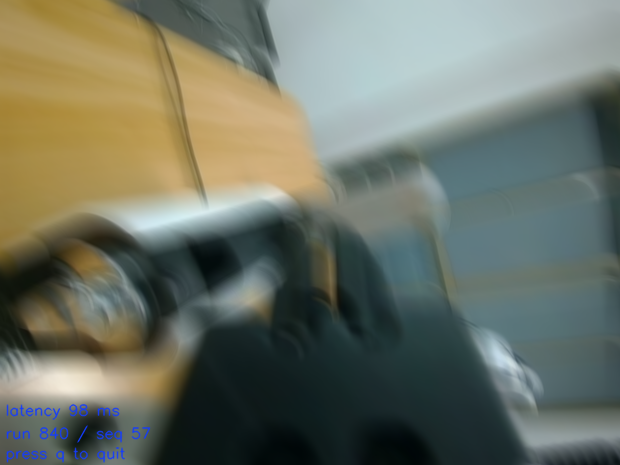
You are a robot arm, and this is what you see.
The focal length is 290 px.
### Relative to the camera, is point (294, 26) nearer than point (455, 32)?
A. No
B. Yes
A. No

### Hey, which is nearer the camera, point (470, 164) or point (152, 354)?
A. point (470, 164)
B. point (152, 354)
B. point (152, 354)

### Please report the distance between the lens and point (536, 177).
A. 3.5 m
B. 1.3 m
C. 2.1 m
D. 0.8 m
C. 2.1 m

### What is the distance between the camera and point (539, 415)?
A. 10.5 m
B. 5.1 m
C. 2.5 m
C. 2.5 m

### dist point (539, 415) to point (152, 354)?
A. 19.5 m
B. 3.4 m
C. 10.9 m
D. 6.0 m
B. 3.4 m

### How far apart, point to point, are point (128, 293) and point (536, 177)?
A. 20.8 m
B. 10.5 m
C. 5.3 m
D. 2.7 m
D. 2.7 m

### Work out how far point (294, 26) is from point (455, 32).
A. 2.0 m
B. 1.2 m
B. 1.2 m

